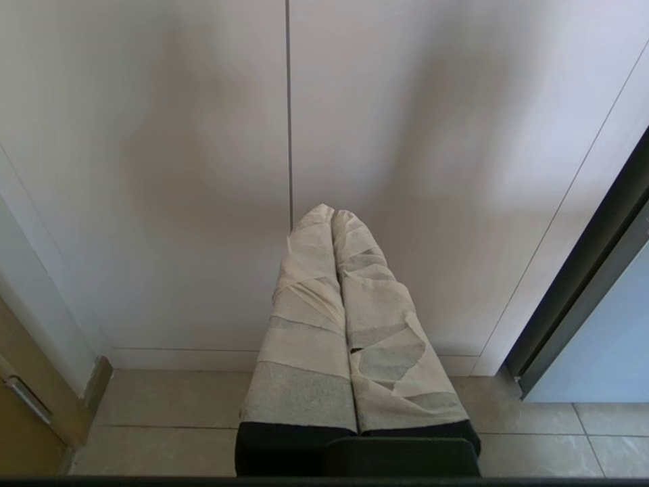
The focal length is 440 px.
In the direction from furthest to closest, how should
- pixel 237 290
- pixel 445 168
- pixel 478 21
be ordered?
pixel 237 290
pixel 445 168
pixel 478 21

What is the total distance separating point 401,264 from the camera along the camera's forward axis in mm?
867

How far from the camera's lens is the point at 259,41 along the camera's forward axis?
0.563 metres

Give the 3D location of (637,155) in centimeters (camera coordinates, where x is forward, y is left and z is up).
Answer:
(75.0, -50.1, 14.2)

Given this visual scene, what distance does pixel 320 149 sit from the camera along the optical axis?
682mm

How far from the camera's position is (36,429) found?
0.781 meters

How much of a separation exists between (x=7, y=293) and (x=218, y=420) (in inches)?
22.09

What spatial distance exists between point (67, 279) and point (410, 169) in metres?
0.685

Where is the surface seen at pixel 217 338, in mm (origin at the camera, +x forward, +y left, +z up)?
(1019, 254, -222)

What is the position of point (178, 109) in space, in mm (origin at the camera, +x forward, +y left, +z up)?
(619, 209, 191)

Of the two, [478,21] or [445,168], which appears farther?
[445,168]

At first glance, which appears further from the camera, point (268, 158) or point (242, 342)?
point (242, 342)

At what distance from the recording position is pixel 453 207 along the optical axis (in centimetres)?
77.8

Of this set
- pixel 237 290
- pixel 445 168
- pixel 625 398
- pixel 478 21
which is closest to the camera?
pixel 478 21

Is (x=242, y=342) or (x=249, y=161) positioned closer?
(x=249, y=161)

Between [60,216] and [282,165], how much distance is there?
1.305 feet

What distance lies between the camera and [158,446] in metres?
0.977

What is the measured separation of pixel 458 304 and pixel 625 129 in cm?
44.0

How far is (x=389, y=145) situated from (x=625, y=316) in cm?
58.8

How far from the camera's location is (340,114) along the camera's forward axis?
644mm

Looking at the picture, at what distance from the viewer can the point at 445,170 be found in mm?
722

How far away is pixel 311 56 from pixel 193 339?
701 millimetres

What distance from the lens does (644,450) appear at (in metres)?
1.056
